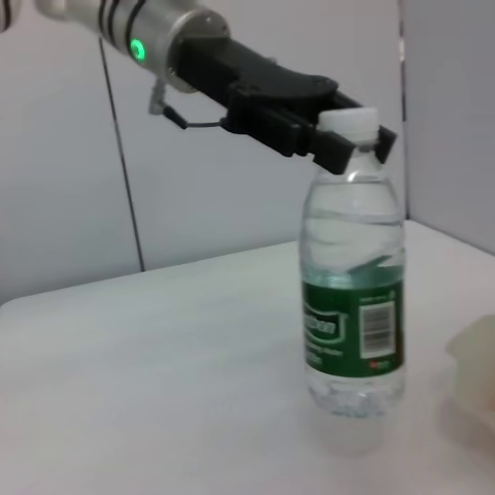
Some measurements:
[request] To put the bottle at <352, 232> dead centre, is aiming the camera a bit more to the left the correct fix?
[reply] no
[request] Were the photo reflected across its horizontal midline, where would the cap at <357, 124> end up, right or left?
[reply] right
